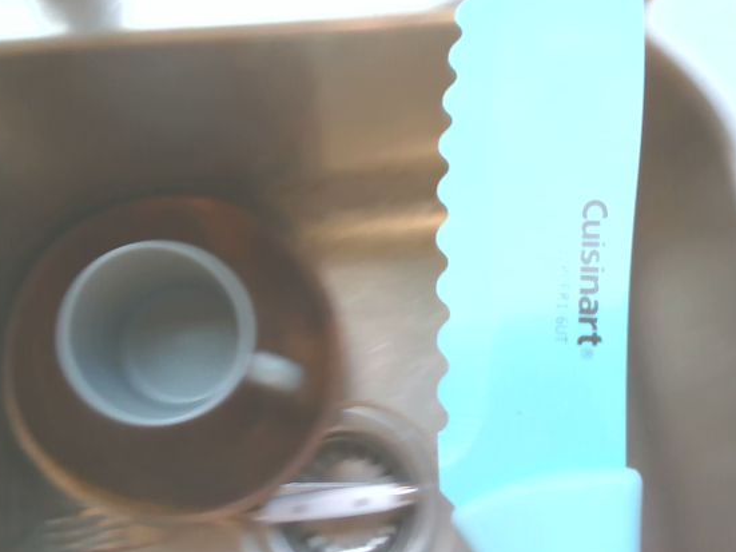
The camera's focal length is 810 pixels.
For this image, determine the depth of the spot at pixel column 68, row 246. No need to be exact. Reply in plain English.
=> Maybe 18 inches.
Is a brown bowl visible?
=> yes
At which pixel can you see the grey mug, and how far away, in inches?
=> column 160, row 329, 18 inches
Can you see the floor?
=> no
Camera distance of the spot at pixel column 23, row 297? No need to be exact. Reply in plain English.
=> I'd estimate 18 inches.
